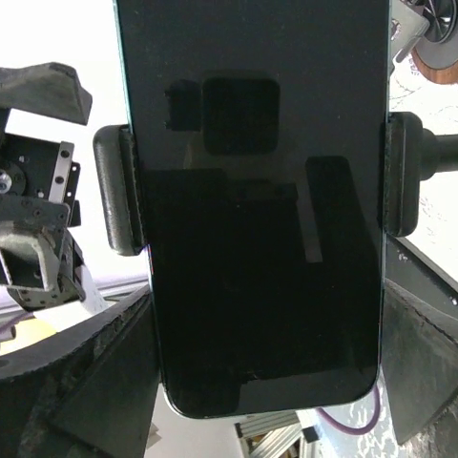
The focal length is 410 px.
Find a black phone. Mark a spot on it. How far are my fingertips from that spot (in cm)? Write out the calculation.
Where the fingertips would meet: at (271, 284), depth ≈ 14.9 cm
Black phone: at (257, 75), depth ≈ 9.8 cm
Ahead = object depth − fingertip depth = 9.8 − 14.9 = -5.1 cm
Right of the fingertips ≈ -0.3 cm
Down from the fingertips ≈ -5.6 cm
Total distance = √(ahead² + right² + down²) = √((-5.1)² + (-0.3)² + (-5.6)²) = 7.6 cm
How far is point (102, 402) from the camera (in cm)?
8.8
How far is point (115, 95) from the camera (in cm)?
65.1
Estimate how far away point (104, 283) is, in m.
0.774
